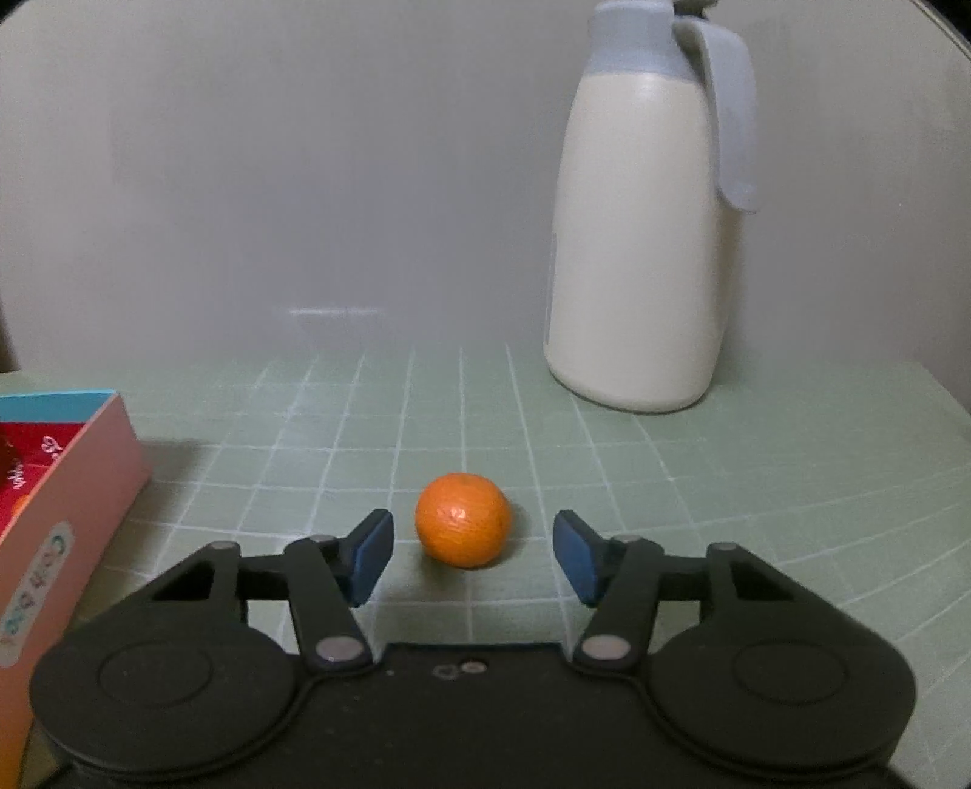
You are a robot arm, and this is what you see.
Q: Mirror the photo across its vertical centre line. From the lone orange at x=463, y=528, which way is the white grid at x=759, y=462 now, left or right?
A: Left.
Q: Suppose an object were set at the exact midpoint of the lone orange at x=463, y=528 and the white grid at x=759, y=462. Would it show up left of the lone orange at x=463, y=528 in the image?
A: No.
